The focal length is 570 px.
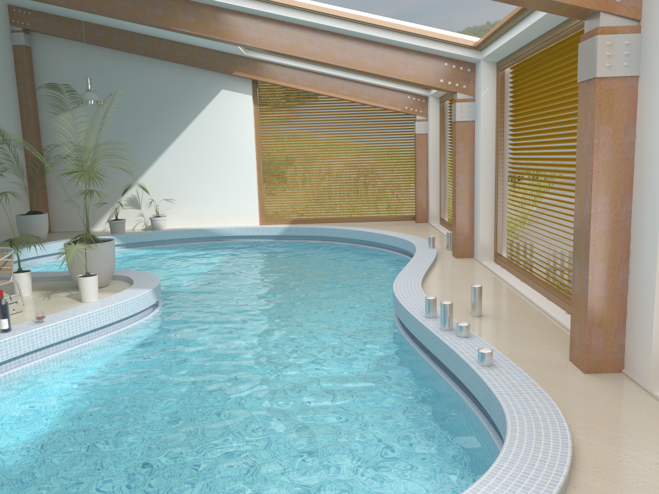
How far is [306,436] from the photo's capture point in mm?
4060

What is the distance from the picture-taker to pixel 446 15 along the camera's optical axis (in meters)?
18.6

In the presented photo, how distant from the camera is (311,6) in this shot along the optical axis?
828 cm

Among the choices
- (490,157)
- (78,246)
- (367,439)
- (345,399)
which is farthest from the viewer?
(490,157)

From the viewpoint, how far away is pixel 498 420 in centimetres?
379

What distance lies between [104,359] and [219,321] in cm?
155

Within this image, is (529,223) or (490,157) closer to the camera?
(490,157)

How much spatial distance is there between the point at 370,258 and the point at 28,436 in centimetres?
756

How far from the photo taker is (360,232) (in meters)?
12.6

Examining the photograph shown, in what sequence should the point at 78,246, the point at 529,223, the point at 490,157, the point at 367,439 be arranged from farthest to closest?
the point at 529,223 → the point at 490,157 → the point at 78,246 → the point at 367,439

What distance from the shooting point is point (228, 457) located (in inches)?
150

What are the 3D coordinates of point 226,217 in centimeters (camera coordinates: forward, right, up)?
(1466, -265, 77)

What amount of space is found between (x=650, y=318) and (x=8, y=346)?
18.2 ft

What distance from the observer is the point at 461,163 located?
9086mm

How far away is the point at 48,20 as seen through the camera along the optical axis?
44.9 feet

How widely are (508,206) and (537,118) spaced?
10.8m

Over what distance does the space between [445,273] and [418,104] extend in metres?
6.79

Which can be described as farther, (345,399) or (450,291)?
(450,291)

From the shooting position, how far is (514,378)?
4.12 metres

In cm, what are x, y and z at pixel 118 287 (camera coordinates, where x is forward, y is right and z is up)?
(793, -293, -57)

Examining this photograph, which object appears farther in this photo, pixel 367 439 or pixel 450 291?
pixel 450 291

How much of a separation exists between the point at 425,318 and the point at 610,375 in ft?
6.01

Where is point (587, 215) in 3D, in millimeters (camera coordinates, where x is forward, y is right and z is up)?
(4231, 1911, 236)
